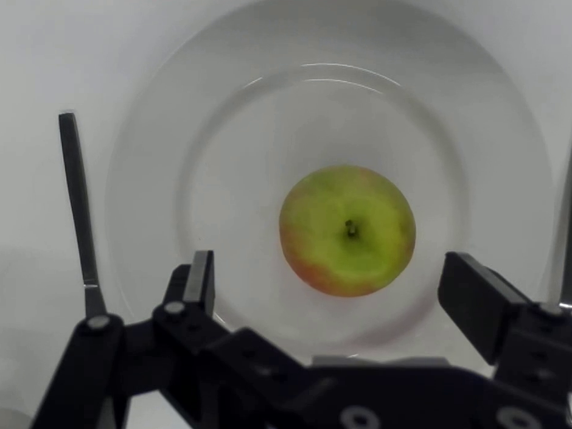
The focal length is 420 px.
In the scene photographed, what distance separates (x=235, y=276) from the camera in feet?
0.851

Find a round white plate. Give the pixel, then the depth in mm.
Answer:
[507,177], 255 mm

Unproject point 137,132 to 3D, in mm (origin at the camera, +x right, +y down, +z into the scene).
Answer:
(-88, -49, 240)

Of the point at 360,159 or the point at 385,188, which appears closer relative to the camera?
the point at 385,188

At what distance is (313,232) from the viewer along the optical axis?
0.198m

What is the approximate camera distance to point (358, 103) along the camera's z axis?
0.845 feet

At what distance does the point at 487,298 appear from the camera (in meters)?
0.135

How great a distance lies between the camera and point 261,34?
0.241m

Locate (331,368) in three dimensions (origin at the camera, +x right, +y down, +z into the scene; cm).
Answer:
(0.9, 3.1, 8.6)

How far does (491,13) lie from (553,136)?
0.084 m

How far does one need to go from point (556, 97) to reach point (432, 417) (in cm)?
26.2

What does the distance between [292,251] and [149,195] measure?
0.099 meters

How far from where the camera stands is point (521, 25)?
10.60 inches

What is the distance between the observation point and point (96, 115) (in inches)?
10.27

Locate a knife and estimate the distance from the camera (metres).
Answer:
[79, 202], 0.262 metres

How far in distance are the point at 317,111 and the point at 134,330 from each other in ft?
0.604

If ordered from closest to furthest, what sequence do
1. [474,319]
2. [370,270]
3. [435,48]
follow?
[474,319] → [370,270] → [435,48]

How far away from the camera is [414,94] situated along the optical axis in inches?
10.00

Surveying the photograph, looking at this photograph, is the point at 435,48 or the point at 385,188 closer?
the point at 385,188
